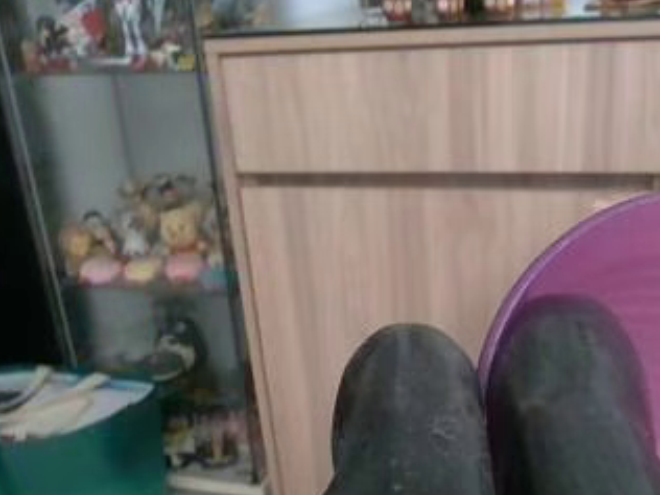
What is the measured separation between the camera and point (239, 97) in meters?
1.066

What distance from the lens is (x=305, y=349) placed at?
3.729 ft

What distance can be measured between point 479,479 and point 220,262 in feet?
4.655

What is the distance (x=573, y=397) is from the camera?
0.076 metres

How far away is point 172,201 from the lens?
5.325 feet

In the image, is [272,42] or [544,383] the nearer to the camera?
[544,383]

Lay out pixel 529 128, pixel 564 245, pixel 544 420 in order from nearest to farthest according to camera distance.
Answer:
pixel 544 420 → pixel 564 245 → pixel 529 128

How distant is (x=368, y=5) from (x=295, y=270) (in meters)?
0.342

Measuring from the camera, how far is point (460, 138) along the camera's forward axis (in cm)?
98.4

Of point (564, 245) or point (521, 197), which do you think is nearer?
point (564, 245)

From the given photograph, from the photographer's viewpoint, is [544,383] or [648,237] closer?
[544,383]

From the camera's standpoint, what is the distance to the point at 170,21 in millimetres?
1492

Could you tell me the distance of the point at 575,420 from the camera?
0.072 meters

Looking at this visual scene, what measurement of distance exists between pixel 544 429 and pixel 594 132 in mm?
911

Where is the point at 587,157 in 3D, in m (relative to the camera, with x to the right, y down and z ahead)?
(0.287, -0.100, 0.939)

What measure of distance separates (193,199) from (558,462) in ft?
5.115

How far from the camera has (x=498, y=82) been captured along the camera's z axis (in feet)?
3.125

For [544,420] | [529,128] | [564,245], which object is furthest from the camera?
[529,128]

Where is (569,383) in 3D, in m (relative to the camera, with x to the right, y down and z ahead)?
(0.023, 0.013, 0.079)

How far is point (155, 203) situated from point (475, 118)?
815 mm

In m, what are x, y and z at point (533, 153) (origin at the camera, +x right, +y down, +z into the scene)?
(0.230, -0.106, 0.959)

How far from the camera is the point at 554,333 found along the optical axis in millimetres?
89

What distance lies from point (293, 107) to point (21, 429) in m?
0.718
